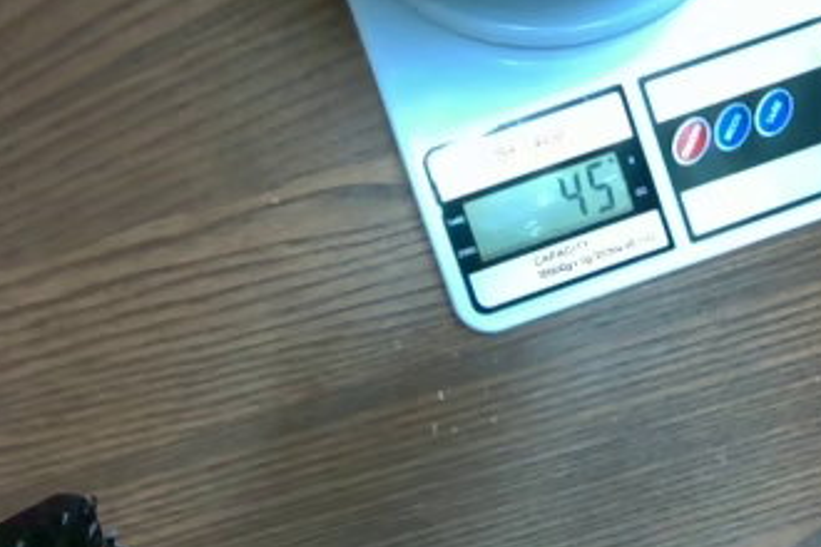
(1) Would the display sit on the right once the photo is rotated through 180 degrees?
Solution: No.
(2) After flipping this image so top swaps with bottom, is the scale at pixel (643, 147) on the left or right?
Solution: Right.
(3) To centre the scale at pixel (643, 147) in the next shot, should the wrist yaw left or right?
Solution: Right.
